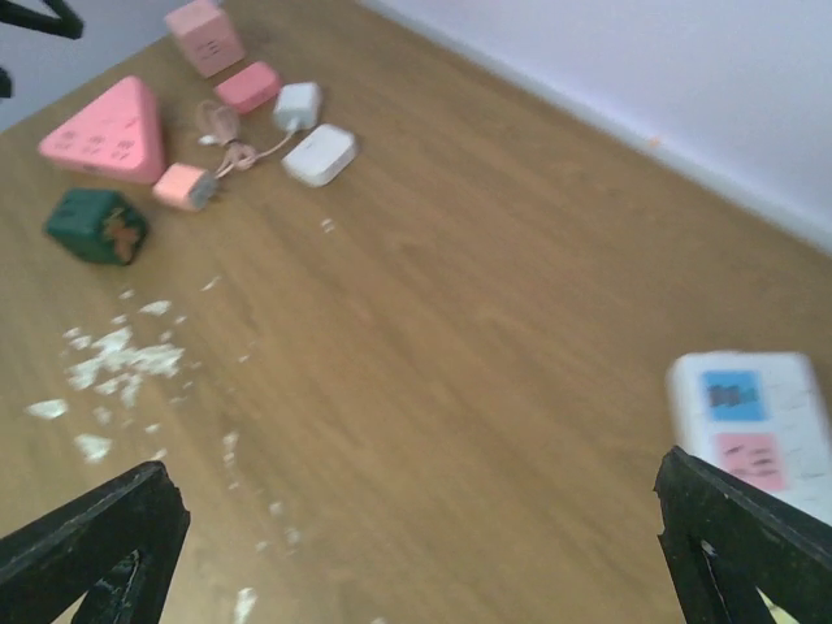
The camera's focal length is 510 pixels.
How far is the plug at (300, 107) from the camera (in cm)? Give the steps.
Real size ≈ 4.7 cm
Edges: (274, 107), (319, 107)
Apparent size = 319 - 274 = 45 px
Depth = focal length × real size / apparent size = 510 × 4.7 / 45 = 53.3 cm
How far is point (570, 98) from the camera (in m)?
0.523
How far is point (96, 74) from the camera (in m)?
0.726
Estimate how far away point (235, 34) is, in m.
0.683
